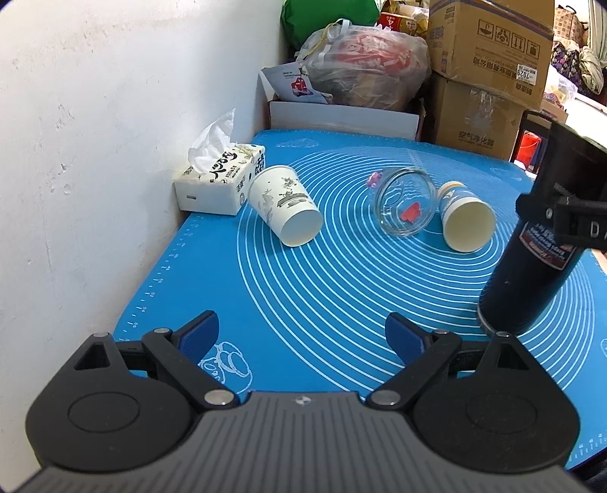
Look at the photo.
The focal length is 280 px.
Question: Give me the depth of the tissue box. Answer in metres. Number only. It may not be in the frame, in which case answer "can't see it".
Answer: 0.331

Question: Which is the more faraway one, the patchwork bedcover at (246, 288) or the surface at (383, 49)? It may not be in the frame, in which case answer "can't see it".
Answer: can't see it

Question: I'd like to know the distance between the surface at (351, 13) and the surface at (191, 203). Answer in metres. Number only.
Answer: 0.671

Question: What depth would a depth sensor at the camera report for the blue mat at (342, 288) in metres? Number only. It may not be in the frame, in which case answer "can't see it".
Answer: 0.270

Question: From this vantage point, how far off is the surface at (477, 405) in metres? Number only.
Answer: 0.050

